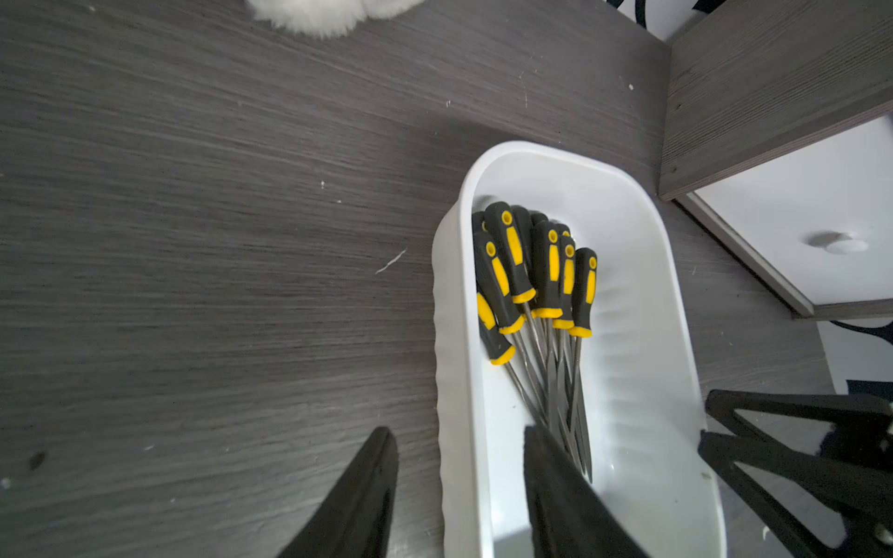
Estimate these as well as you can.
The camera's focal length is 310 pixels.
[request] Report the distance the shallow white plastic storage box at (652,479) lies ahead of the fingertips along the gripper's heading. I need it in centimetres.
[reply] 5.9 cm from the fingertips.
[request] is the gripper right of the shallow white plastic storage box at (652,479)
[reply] no
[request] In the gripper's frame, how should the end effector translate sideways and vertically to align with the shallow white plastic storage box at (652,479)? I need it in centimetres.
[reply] Shift 12.7 cm right and 11.6 cm down.
